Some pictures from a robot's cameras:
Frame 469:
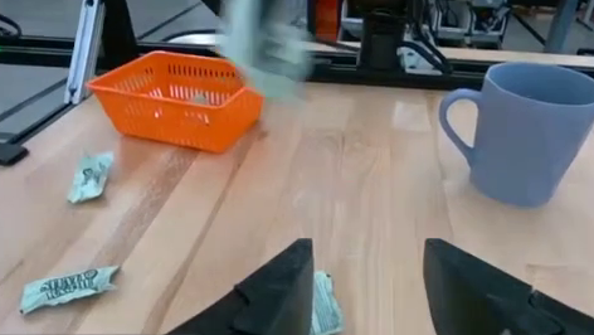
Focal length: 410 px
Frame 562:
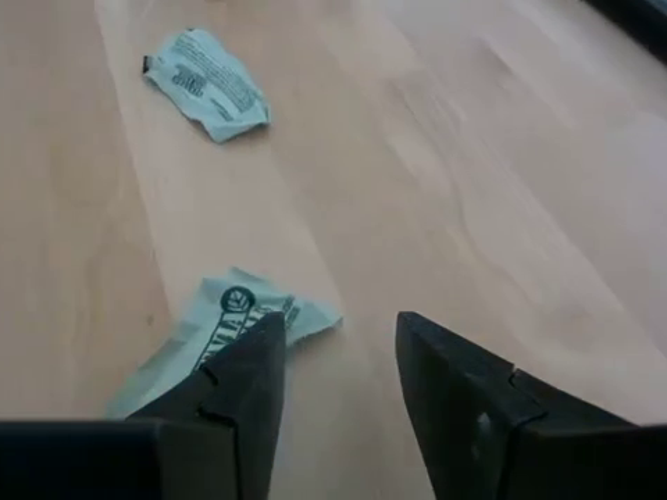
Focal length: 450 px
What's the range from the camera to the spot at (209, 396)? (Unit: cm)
6.3 cm
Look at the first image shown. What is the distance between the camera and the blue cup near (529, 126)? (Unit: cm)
28.5 cm
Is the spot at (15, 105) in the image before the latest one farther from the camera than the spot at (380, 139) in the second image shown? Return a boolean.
True
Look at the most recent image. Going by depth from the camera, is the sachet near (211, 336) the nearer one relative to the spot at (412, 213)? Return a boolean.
True
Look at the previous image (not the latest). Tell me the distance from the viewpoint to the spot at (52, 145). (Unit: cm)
42.8 cm
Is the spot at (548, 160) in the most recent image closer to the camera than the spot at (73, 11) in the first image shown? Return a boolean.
True
